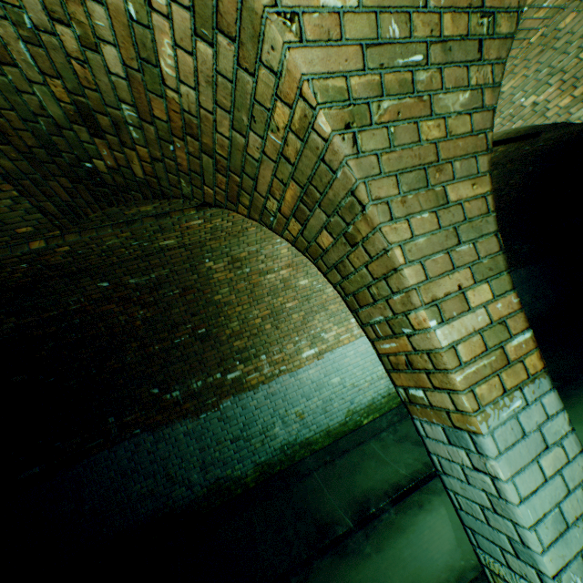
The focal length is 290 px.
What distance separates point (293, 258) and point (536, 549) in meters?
5.01

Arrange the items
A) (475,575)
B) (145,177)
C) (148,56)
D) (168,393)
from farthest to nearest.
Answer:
(168,393) > (475,575) > (145,177) > (148,56)

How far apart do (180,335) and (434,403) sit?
4.85m

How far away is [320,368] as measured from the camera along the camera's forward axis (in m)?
6.18

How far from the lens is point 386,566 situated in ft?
11.5

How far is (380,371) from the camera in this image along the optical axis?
21.4 ft

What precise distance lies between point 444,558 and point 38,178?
18.0 feet

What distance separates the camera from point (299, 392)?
595 cm

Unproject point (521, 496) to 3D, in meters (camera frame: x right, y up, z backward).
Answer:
(0.90, -0.80, -1.14)

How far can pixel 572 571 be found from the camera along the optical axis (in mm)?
1119

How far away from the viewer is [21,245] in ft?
9.79

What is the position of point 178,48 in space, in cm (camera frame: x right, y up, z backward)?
(-46, 98, -117)

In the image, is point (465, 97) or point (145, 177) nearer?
point (465, 97)

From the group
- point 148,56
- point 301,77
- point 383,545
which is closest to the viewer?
point 301,77

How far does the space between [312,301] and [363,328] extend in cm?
465

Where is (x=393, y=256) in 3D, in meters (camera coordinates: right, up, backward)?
(0.42, 0.14, -1.20)

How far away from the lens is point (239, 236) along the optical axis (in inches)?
189

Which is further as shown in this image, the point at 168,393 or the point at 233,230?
the point at 168,393

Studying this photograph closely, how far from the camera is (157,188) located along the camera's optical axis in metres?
2.27

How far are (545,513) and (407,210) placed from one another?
4.31ft

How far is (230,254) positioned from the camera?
502 cm

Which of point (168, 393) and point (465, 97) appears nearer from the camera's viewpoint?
point (465, 97)

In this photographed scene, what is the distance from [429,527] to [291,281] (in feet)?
14.2
